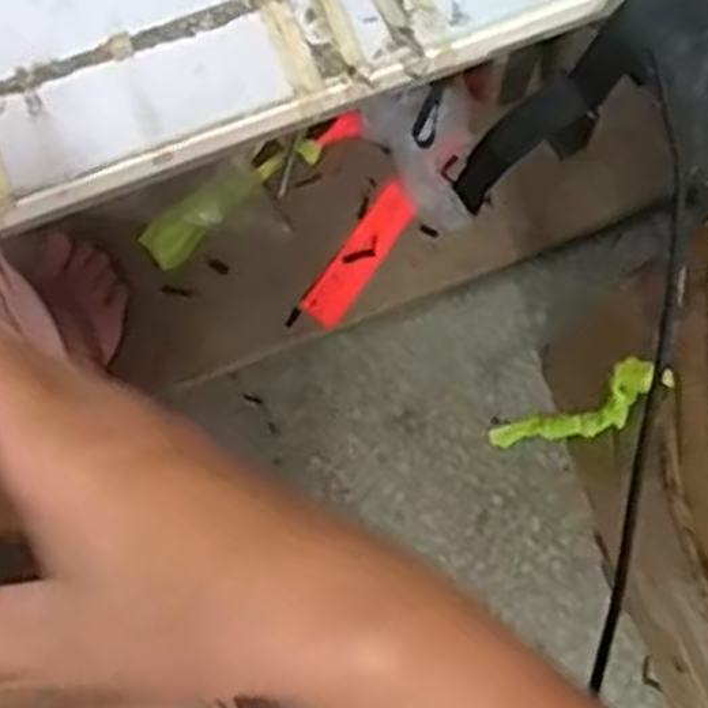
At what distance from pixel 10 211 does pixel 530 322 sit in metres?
0.810

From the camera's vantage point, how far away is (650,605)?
864 mm

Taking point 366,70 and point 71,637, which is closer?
point 71,637

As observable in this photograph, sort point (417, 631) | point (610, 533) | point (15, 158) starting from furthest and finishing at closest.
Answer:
1. point (610, 533)
2. point (15, 158)
3. point (417, 631)

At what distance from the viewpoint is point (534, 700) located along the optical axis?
0.290 metres

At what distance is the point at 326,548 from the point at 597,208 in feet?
2.614

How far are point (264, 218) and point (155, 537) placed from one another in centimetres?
76.1

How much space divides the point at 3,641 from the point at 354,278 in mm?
755

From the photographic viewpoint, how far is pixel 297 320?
102.1 centimetres

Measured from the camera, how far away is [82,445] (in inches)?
11.22

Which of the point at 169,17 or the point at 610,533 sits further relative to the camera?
the point at 610,533

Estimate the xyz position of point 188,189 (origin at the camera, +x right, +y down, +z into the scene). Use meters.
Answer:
(-0.156, -0.156, 1.011)

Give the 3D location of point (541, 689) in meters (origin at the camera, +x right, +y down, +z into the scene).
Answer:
(0.048, 0.085, 0.289)

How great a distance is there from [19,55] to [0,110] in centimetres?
2.7

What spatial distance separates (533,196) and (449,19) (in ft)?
1.798

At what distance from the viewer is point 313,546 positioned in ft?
0.932

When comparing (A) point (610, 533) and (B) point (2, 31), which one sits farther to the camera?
(A) point (610, 533)

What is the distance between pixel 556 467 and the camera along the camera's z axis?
1.158 m

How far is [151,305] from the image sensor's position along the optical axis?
1039mm

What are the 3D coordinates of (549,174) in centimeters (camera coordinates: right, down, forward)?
(18.3, -16.8, 99.6)

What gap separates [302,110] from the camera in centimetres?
47.4

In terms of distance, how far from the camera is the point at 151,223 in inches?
40.07

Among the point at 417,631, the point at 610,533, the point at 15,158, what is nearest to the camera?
the point at 417,631
